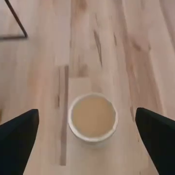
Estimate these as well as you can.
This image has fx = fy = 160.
measured fingertip distance to the lid at (93, 118) (centimetres)	7.3
